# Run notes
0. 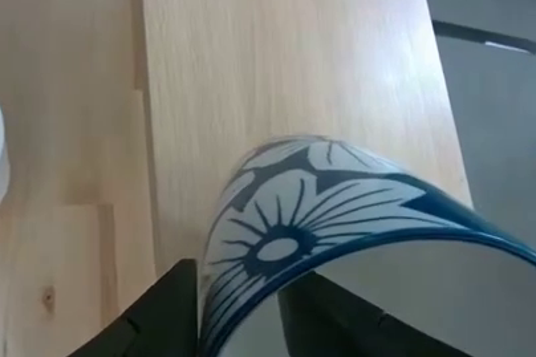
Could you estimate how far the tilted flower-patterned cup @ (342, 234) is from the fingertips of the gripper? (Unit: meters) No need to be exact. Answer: 0.03 metres
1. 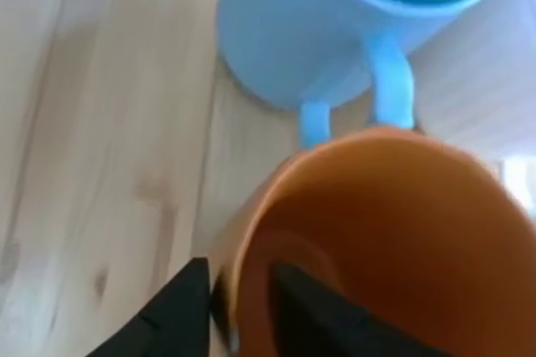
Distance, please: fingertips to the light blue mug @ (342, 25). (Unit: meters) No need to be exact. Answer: 0.09 metres
